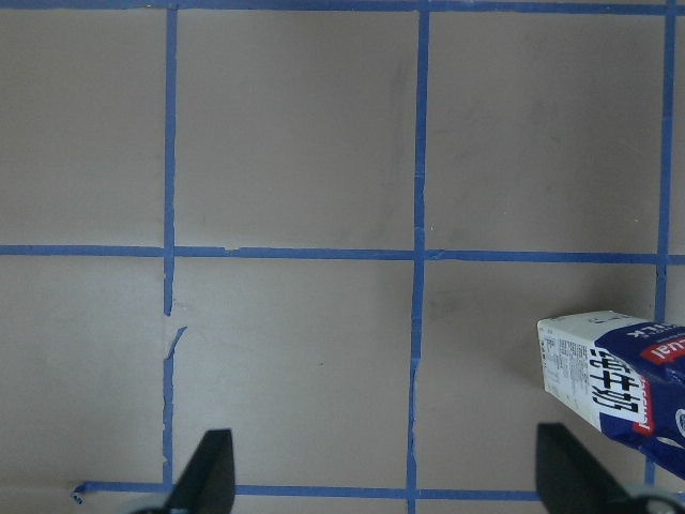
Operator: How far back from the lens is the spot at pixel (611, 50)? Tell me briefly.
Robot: The estimated depth of the spot at pixel (611, 50) from the camera is 47.3cm.
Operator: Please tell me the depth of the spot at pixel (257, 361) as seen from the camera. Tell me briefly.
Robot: The camera is separated from the spot at pixel (257, 361) by 49.2cm.
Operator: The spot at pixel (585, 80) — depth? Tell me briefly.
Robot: The spot at pixel (585, 80) is at a depth of 47.5cm.
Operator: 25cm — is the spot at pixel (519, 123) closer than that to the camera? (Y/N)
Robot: N.
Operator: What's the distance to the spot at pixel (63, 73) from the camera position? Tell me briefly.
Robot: From the viewpoint of this photo, the spot at pixel (63, 73) is 47.9cm away.
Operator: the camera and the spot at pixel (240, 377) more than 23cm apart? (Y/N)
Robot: Y.
